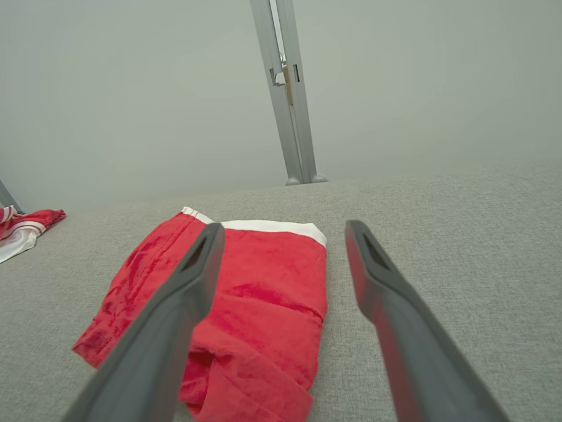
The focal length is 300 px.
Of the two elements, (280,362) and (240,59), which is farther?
(240,59)

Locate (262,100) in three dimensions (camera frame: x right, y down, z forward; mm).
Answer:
(-40, -251, 684)

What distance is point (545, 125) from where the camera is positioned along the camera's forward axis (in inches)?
24.11

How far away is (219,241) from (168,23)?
70.2 cm

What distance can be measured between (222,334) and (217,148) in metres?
0.643

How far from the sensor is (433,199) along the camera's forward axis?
1.164 ft

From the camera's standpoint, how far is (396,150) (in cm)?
69.4

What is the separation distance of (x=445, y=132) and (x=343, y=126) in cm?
21.5

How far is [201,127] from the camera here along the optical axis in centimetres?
74.2

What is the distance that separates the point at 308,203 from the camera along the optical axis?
400 mm

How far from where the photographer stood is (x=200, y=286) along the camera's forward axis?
0.083 m

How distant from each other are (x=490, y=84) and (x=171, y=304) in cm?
73.1

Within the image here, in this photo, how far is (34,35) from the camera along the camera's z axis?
2.237 ft

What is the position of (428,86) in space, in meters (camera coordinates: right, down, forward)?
(0.300, -0.251, 0.613)

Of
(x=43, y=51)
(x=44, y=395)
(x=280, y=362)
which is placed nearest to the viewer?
(x=280, y=362)

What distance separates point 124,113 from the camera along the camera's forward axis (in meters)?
0.756

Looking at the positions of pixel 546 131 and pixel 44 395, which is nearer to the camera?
pixel 44 395

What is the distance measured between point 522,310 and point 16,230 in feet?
2.138

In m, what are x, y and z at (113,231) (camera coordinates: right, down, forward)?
(-0.247, 0.031, 0.439)

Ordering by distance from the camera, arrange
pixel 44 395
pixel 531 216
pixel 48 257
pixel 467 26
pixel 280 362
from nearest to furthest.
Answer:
1. pixel 280 362
2. pixel 44 395
3. pixel 531 216
4. pixel 48 257
5. pixel 467 26

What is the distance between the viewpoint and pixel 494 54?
0.564 m

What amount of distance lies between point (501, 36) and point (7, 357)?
855 millimetres

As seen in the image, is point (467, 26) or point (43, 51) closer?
point (467, 26)
